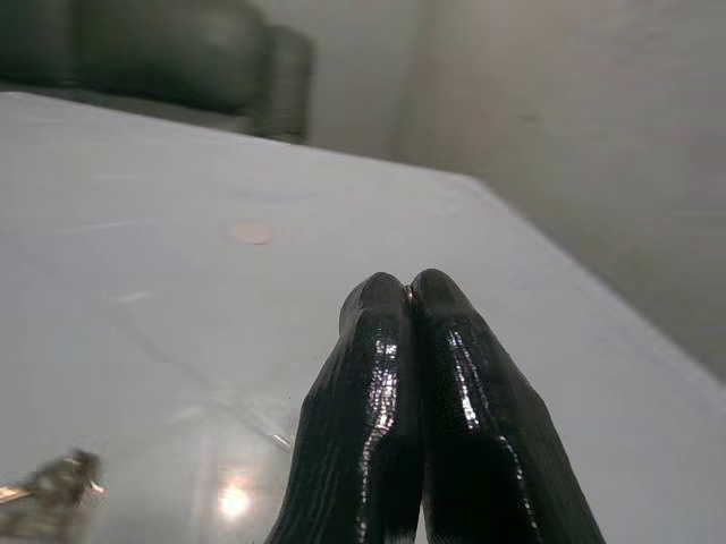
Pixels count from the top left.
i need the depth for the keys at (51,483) 17.5 cm.
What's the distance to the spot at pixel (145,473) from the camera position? 18.9 cm.
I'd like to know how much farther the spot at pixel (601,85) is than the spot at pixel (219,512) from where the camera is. 64.1 cm.
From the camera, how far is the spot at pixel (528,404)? 6.4 cm.
